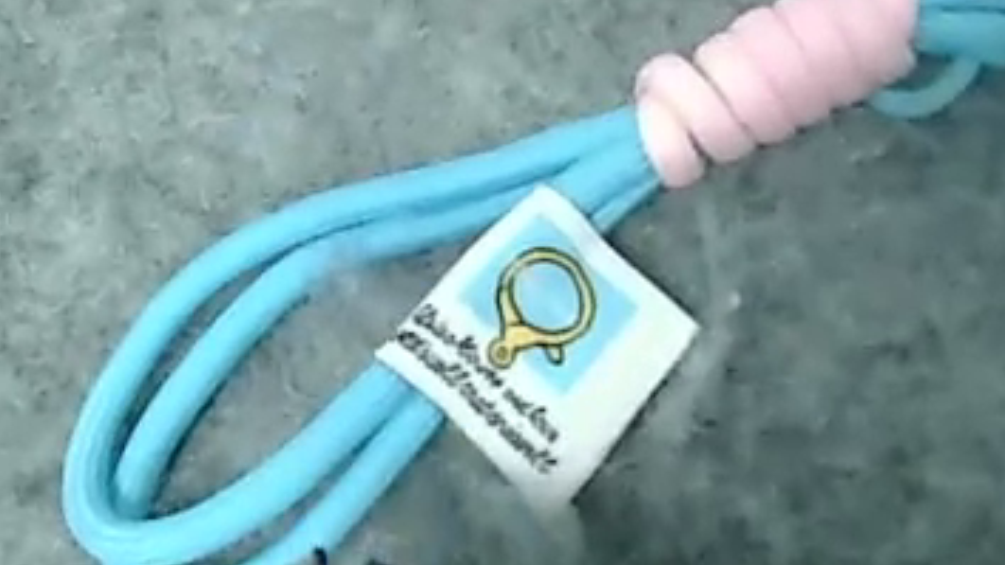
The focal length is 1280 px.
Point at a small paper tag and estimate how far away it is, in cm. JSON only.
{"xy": [543, 342], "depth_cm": 15.3}
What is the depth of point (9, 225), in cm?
18.1
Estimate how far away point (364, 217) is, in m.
0.165
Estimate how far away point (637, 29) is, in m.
0.171
